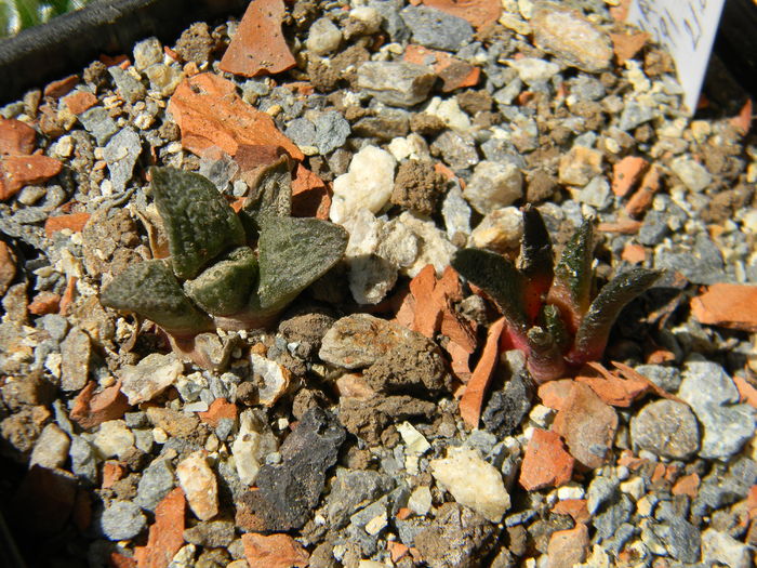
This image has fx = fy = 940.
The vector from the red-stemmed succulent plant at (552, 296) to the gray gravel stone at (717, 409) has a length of 0.02 metres.
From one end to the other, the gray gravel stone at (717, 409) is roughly 0.01 metres.
